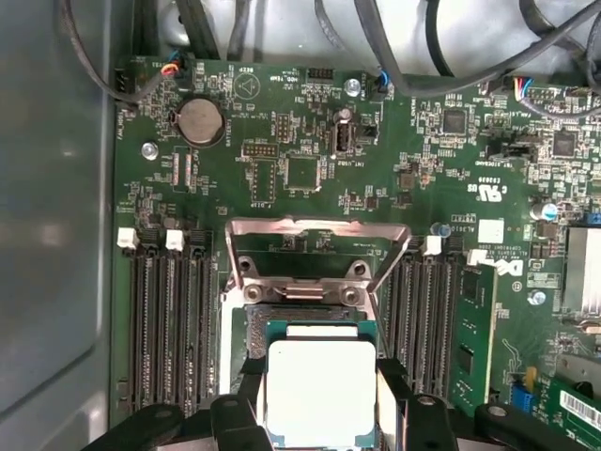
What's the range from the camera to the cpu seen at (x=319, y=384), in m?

~0.142 m

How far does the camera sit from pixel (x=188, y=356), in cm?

~18.1 cm

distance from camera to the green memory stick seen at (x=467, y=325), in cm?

~17.4 cm

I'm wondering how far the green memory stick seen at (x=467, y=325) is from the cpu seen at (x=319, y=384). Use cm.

~8.0 cm

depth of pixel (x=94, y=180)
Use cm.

~16.5 cm

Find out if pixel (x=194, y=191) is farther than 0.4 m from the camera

no

